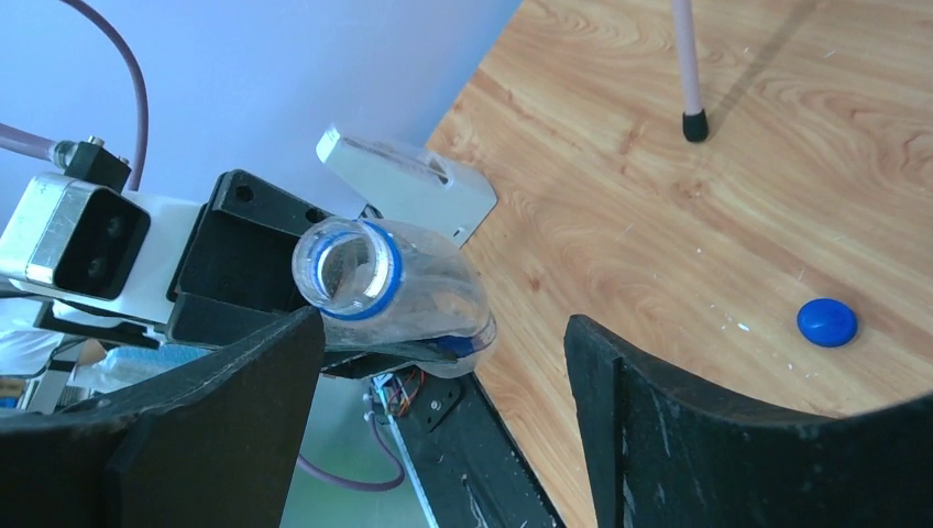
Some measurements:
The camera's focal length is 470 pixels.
[request] Panning a tight window horizontally from the blue cap at (827, 321) toward the bottle at (386, 277): is that a pan to the right or left?
[reply] Left.
[request] To keep the blue cap at (827, 321) from colliding with the bottle at (386, 277), which sideways direction in the image should it not be moved, right or left?
[reply] Left.
[request] If the blue cap at (827, 321) and the bottle at (386, 277) were towed in a line straight toward the camera, would the bottle at (386, 277) be in front?
[reply] Yes.
